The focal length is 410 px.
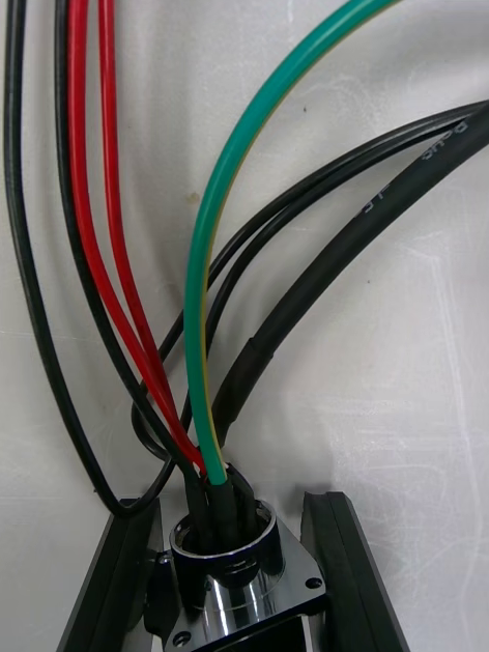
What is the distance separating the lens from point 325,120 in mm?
78

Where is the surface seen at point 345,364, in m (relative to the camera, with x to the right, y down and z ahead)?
(0.023, 0.009, 0.095)

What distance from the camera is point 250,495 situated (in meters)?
0.092

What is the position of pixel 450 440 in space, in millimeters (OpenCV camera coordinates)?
(51, 28, 101)

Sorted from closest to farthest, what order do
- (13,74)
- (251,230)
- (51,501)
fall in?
(13,74), (251,230), (51,501)

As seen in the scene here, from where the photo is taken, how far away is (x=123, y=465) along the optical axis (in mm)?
108

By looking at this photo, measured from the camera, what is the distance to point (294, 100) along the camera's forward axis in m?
0.077

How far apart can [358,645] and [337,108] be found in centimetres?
9.6

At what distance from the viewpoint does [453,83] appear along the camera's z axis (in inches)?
3.01

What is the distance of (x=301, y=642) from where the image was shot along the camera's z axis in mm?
81

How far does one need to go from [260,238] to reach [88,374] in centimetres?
5.3

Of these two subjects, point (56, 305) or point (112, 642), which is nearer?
point (112, 642)

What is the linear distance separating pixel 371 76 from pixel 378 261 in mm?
35

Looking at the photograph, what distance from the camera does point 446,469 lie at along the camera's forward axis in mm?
103

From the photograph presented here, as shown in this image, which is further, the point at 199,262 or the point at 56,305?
the point at 56,305

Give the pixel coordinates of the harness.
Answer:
[201, 336]

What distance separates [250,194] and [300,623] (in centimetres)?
8.7

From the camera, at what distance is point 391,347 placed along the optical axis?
0.306 ft
